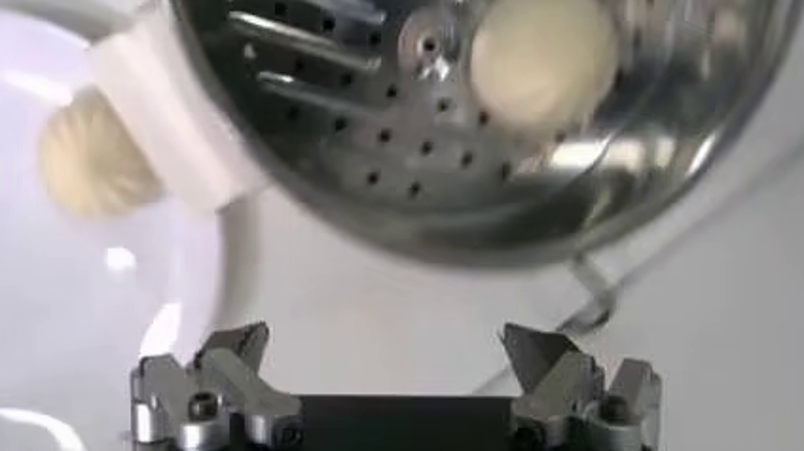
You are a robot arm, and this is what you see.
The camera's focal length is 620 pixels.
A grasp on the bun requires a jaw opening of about 7.2 cm.
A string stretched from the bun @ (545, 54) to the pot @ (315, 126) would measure 11.7 cm.
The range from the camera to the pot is 31.4 cm.
